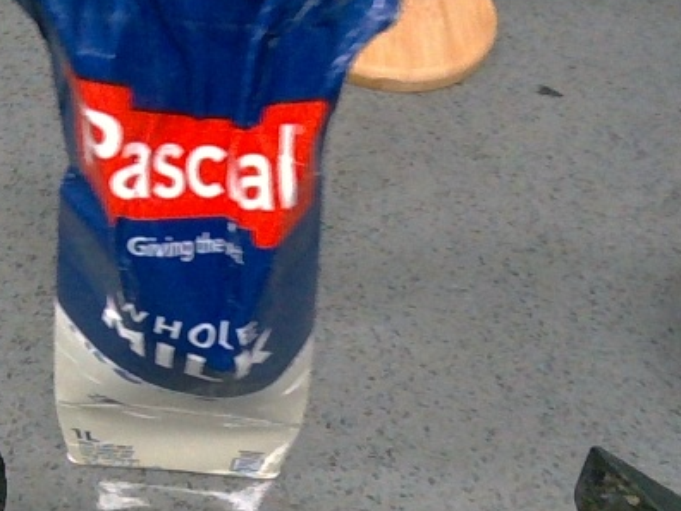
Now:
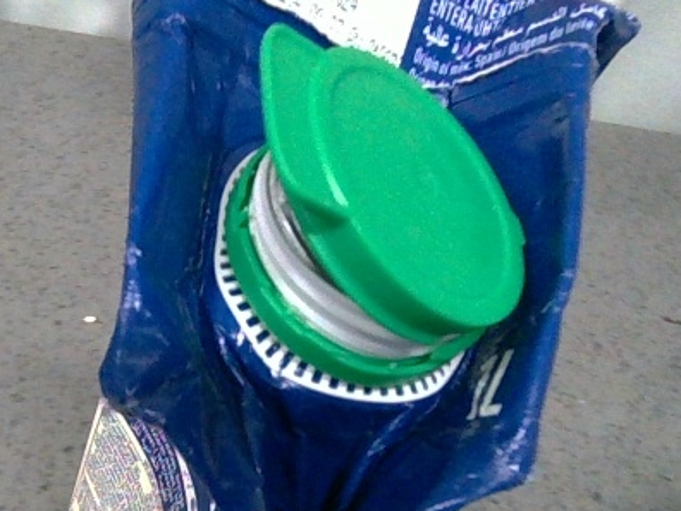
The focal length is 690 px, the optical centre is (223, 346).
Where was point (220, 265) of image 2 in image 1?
moved
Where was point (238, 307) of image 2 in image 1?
moved
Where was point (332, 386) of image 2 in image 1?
moved
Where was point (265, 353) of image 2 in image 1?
moved
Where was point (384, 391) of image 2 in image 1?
moved
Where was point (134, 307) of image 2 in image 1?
moved
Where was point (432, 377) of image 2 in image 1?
moved
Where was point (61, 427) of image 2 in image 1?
hidden
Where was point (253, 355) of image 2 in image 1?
moved
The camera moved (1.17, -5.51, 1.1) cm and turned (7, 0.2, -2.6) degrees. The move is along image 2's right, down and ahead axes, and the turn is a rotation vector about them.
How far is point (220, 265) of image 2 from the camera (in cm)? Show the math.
In image 1: it moved, so can't triangulate
Depth by eye ≈ 7.0 cm
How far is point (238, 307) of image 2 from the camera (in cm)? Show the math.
In image 1: it moved, so can't triangulate
Depth by eye ≈ 6.8 cm
